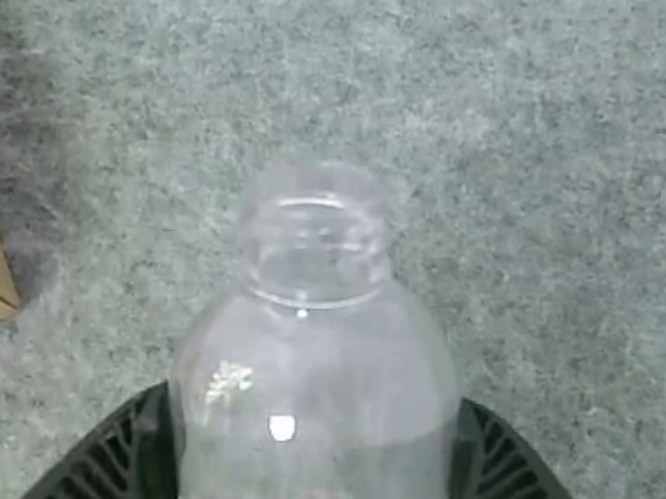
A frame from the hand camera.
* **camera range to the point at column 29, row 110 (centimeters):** 26.5
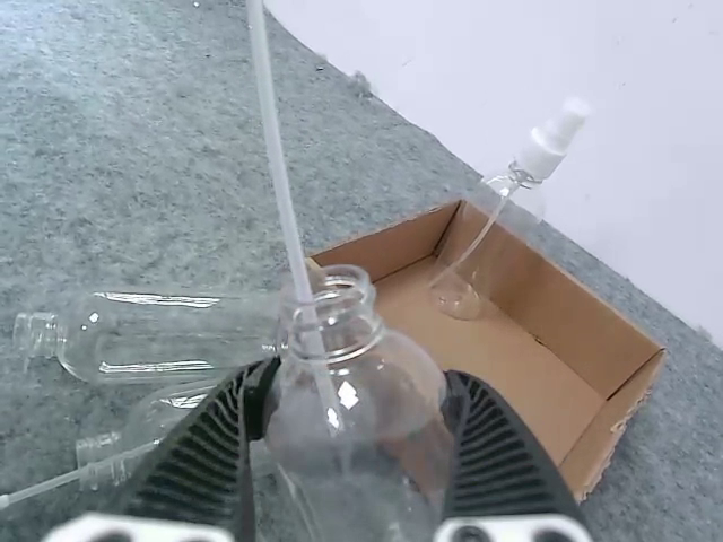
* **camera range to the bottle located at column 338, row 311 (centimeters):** 11.8
